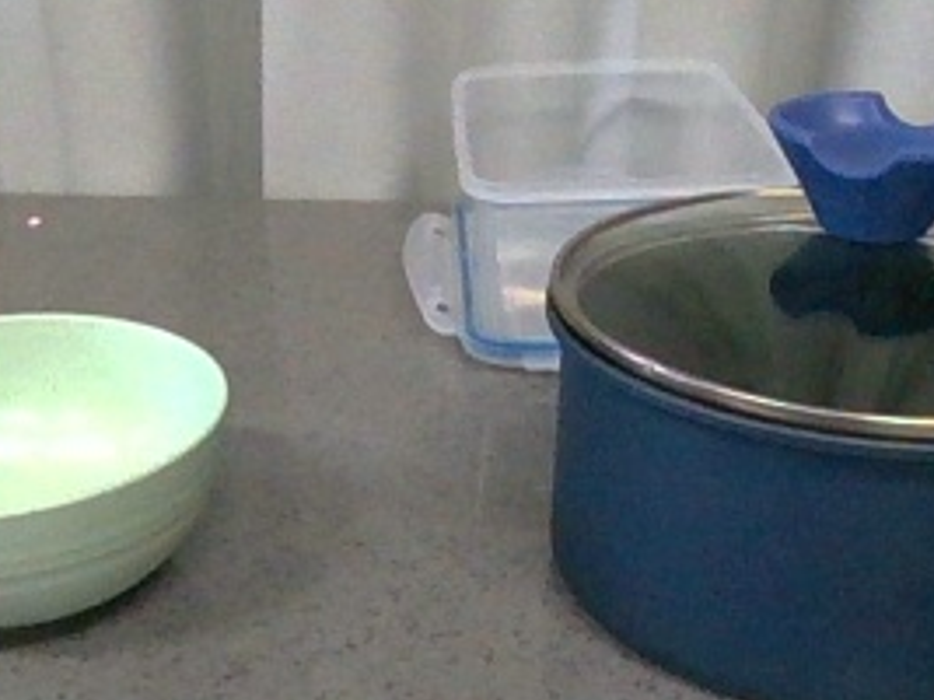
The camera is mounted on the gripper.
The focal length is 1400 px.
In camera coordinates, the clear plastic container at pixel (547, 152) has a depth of 28 inches.
